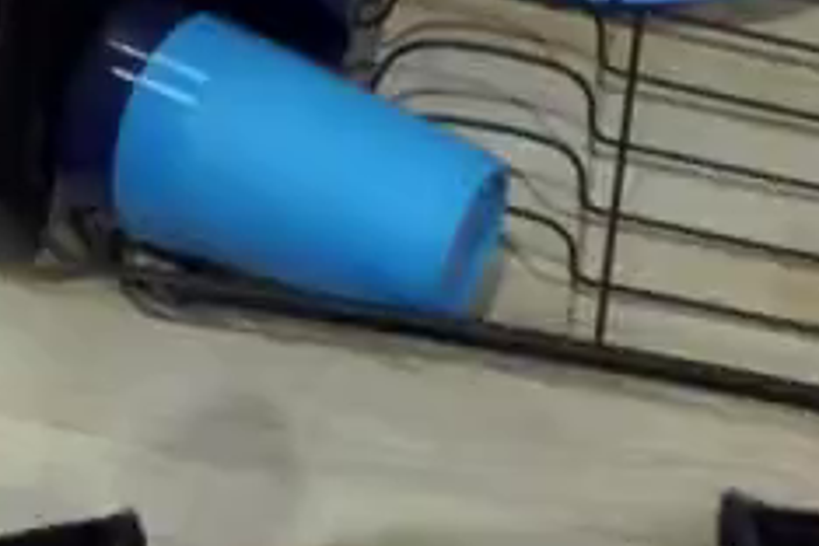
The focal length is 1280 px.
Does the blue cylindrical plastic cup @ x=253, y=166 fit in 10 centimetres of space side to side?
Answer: yes
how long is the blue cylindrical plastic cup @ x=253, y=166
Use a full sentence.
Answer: The longest measurement of the blue cylindrical plastic cup @ x=253, y=166 is around 13.4 centimetres.
